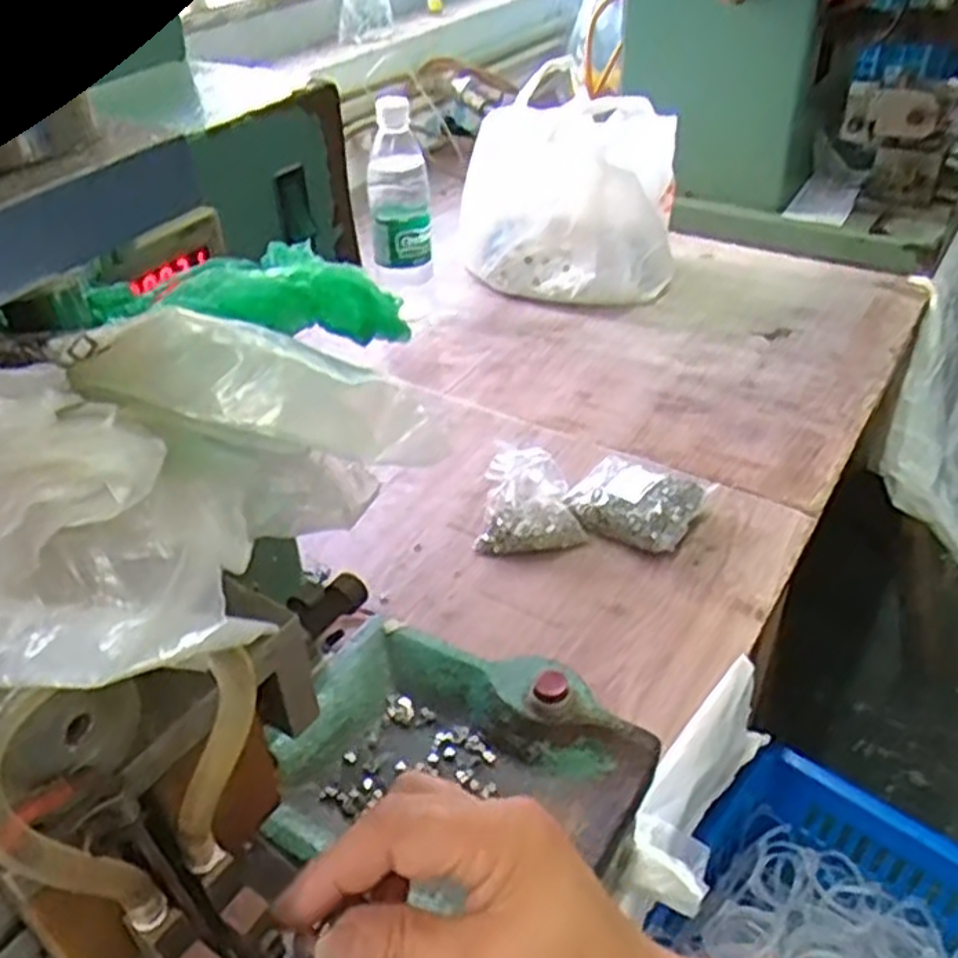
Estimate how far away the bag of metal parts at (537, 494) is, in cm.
68.0
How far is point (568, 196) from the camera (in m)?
0.884
